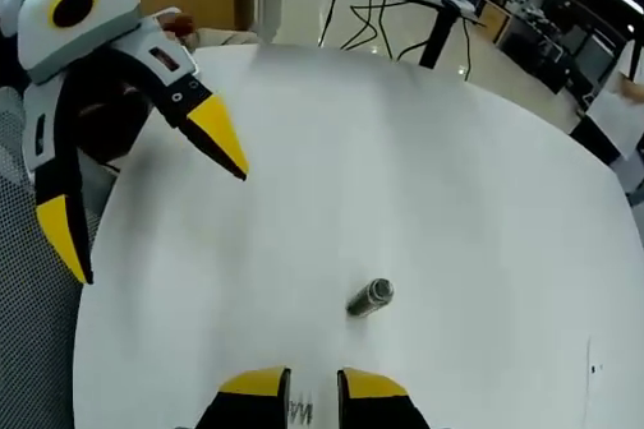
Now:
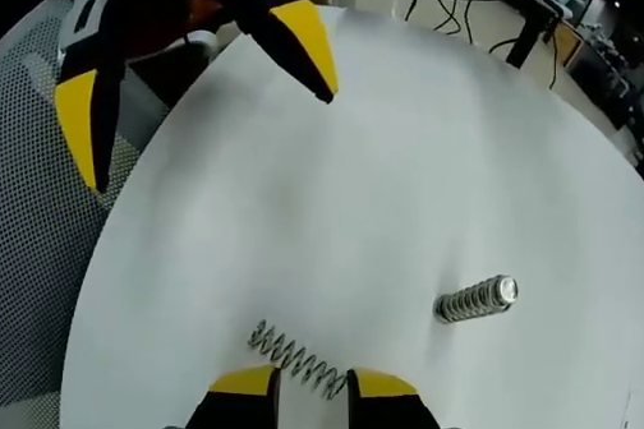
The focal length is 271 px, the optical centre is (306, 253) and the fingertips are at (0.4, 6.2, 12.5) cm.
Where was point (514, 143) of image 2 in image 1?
[418, 147]
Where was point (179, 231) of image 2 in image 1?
[146, 285]
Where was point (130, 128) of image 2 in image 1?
[90, 202]
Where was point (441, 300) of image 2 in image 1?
[348, 302]
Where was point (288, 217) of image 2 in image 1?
[226, 257]
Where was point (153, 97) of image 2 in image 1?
[102, 169]
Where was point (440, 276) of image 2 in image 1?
[350, 281]
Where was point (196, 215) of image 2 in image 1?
[157, 270]
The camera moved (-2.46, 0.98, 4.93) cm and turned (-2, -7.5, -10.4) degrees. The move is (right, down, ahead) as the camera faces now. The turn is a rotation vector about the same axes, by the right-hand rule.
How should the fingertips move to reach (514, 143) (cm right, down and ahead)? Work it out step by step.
Same point in image 1: (418, 147)
Lens distortion: too large to triangulate
Depth ≈ 18.7 cm
Right of the camera ≈ 19.9 cm
Down from the camera ≈ -10.5 cm
Offset = (right, down, depth) - fingertips = (19.9, -10.5, 18.7) - (0.4, 6.2, 12.5) = (19.5, -16.7, 6.2) cm
Would closing now pinch that exact spot? no
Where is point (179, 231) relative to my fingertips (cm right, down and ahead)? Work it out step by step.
Same point in image 1: (146, 285)
Lens distortion: too large to triangulate
Depth ≈ 15.3 cm
Right of the camera ≈ -7.8 cm
Down from the camera ≈ -1.3 cm
Offset = (right, down, depth) - fingertips = (-7.8, -1.3, 15.3) - (0.4, 6.2, 12.5) = (-8.2, -7.5, 2.8) cm
Would closing now pinch that exact spot? no
